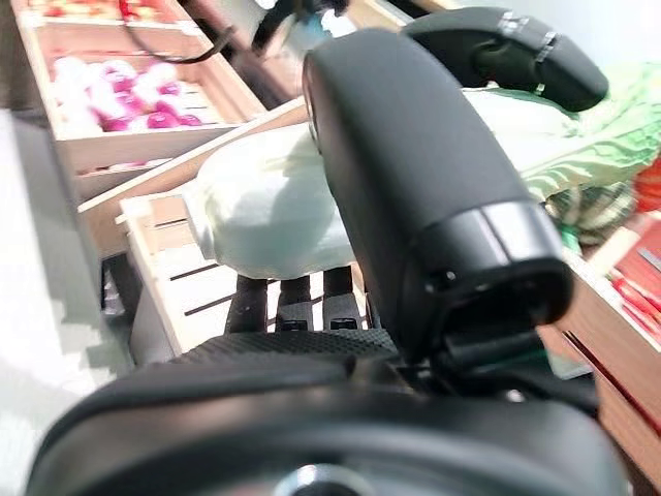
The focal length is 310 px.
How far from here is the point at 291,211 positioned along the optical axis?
0.12 m

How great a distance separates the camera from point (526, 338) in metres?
0.06

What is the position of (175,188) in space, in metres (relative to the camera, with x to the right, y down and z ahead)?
(-0.282, -0.098, 0.582)

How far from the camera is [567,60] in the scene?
0.17m

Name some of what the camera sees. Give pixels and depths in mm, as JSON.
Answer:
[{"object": "cabbage", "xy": [268, 213], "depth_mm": 116}]

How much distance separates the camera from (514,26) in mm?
176

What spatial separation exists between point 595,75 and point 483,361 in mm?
191

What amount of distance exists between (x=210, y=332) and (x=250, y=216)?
0.44 metres

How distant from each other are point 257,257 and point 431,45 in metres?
0.18

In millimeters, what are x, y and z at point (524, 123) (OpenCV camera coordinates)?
(98, -59, 156)

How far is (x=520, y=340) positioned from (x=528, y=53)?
186 millimetres

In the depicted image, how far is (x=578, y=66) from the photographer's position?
166 millimetres

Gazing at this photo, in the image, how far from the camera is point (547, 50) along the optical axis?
171mm

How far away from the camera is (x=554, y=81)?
6.77 inches

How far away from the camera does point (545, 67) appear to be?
0.564ft
